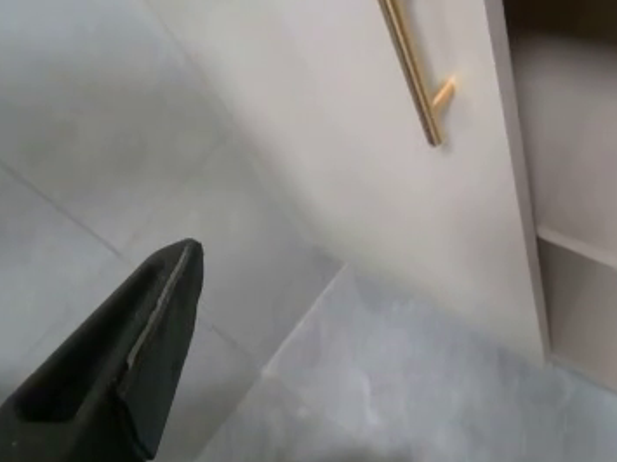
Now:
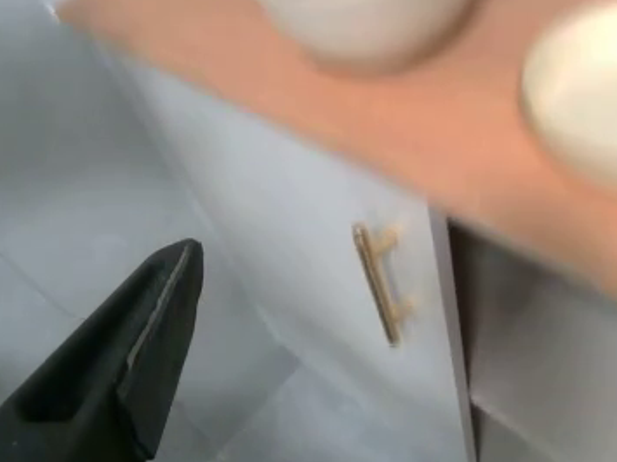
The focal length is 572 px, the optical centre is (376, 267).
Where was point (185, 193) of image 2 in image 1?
[179, 63]
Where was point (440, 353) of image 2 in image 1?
[497, 163]
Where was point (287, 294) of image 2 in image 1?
[310, 165]
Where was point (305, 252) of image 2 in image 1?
[318, 80]
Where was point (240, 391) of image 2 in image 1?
[278, 301]
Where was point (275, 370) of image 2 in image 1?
[313, 276]
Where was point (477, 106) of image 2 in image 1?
out of view
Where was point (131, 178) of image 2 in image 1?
[112, 43]
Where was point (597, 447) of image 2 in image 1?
out of view
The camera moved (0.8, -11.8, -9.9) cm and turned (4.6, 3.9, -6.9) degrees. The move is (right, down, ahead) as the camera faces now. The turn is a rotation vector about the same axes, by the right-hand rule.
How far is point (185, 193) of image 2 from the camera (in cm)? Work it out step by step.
Match in image 1: (179, 63)
Lens distortion: small
Without the rotation = (179, 63) rotated by (-4.6, -3.9, 6.9) degrees = (164, 85)
Parallax in y = 85 − 193 = -108 px
Pixels from centre = 85 − 267 = -182 px
Depth = (focal length × move down − pixels from centre × move ahead) ÷ parallax = (572 × (-11.8) − (-182) × (-9.9)) ÷ (-108) = (-6749.6 − 1801.8) ÷ (-108) = -8551.4 ÷ (-108) = 79.2 cm
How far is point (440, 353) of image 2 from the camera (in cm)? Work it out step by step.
Match in image 1: (497, 163)
Lens distortion: small
Without the rotation = (497, 163) rotated by (-4.6, -3.9, 6.9) degrees = (464, 223)
Parallax in y = 223 − 353 = -130 px
Pixels from centre = 223 − 267 = -44 px
Depth = (focal length × move down − pixels from centre × move ahead) ÷ parallax = (572 × (-11.8) − (-44) × (-9.9)) ÷ (-130) = (-6749.6 − 435.6) ÷ (-130) = -7185.2 ÷ (-130) = 55.3 cm
